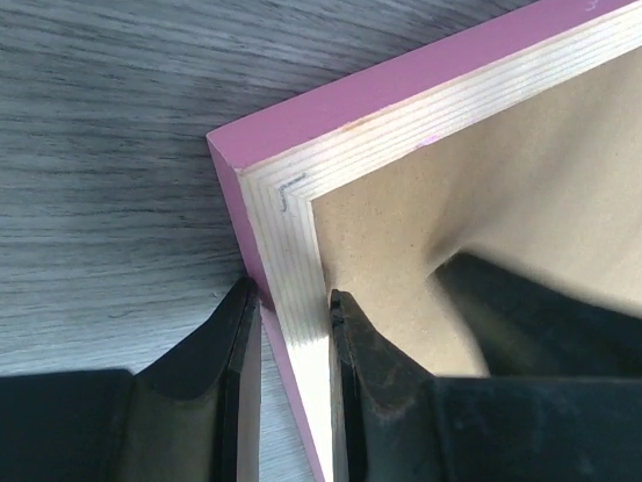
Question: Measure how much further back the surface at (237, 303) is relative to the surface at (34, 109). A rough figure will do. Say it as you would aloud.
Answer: one inch

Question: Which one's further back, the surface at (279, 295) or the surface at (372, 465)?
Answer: the surface at (279, 295)

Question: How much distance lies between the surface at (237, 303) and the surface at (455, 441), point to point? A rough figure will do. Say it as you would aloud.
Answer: three inches

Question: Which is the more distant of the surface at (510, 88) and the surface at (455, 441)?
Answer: the surface at (510, 88)

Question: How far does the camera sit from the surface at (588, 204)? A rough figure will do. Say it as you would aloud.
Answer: eight inches

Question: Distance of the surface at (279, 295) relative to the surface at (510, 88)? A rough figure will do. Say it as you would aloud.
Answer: three inches

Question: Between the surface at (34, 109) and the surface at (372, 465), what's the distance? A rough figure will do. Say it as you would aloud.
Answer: three inches

